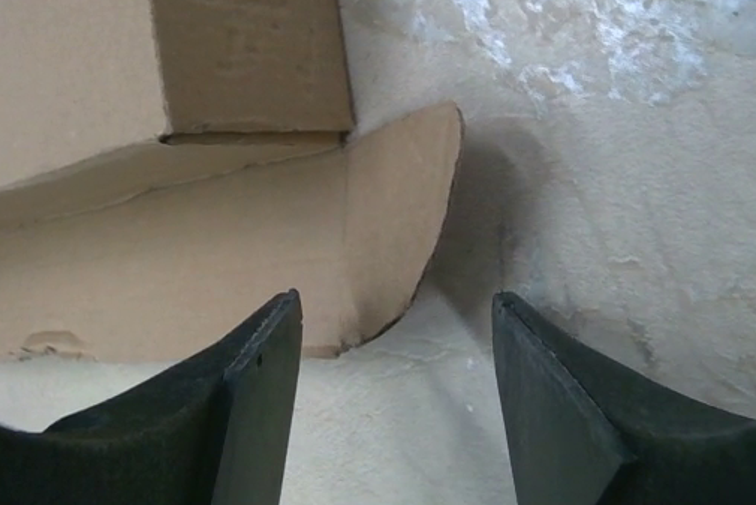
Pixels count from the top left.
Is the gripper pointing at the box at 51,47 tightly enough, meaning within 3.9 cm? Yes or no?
No
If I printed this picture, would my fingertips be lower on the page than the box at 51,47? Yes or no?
Yes
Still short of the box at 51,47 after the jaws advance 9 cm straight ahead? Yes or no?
No
